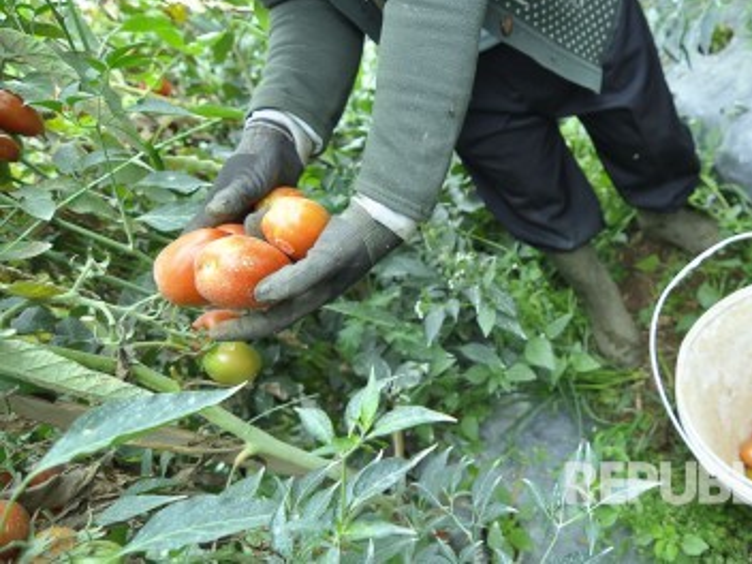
Query: What distance is the gray work glove at (315, 274) from the camera at?
Result: approximately 97.4 cm
Query: How far away does the spot at (721, 86) sit from the point where this was shot?
Result: approximately 155.6 cm
Query: Find the depth of the green tomato at (231, 362).
Result: approximately 105.1 cm
Query: checking depth order, the spot at (575, 210) or the spot at (208, 263) nearer the camera?
Result: the spot at (208, 263)
